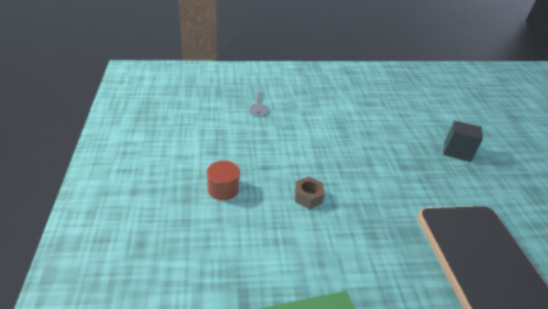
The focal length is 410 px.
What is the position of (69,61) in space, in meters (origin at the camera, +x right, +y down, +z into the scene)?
(-1.205, -0.547, 2.320)

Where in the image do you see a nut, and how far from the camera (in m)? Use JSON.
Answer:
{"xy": [312, 188], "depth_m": 0.392}

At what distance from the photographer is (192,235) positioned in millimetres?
345

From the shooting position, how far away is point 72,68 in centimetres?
226.9

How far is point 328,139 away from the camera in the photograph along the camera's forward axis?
45.9 cm

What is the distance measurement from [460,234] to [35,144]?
1.865 meters

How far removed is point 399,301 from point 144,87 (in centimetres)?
37.7

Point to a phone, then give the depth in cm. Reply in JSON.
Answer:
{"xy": [506, 298], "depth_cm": 32.0}

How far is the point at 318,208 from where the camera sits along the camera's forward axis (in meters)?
0.381

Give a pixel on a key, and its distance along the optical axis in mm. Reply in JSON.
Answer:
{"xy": [258, 107], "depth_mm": 490}

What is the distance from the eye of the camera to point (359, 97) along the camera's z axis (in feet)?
1.738

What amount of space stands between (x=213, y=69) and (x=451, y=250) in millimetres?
365

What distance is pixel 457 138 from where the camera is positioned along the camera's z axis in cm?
43.7

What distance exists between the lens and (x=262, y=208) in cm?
37.5

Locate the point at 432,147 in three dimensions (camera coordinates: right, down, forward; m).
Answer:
(0.173, -0.008, 0.464)

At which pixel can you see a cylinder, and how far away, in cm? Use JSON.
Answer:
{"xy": [222, 180], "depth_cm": 36.3}

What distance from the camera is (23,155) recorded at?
1.706 m
